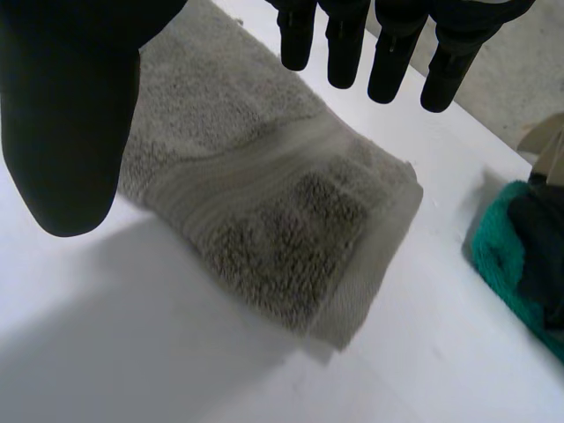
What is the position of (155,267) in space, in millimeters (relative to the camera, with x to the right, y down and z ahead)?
(-50, 24, 141)

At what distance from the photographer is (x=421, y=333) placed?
0.616 feet

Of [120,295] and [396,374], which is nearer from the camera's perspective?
[120,295]

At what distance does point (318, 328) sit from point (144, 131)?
0.433 feet

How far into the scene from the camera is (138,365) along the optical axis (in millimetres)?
118

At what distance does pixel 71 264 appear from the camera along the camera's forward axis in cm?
12.7

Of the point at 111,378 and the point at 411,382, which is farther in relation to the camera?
the point at 411,382

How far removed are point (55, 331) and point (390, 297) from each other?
15.9 centimetres

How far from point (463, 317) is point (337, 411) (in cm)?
11.6

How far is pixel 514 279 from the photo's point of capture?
23.4 centimetres

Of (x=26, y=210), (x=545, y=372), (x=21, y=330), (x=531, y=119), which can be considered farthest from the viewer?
(x=531, y=119)

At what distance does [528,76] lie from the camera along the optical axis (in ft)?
1.680

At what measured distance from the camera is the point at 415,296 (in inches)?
8.06

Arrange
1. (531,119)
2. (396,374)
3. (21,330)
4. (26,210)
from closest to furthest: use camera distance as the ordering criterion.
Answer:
(21,330) → (26,210) → (396,374) → (531,119)

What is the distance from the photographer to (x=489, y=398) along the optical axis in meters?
0.181

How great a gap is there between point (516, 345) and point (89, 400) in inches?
9.48

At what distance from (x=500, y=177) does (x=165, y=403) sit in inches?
17.68

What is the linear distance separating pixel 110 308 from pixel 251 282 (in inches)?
2.25

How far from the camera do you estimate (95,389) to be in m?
0.109

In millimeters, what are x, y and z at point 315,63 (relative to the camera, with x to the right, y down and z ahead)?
(39, -155, 369)

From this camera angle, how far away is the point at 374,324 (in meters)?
0.176

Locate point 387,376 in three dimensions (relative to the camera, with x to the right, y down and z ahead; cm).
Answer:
(5.0, 7.8, 16.1)
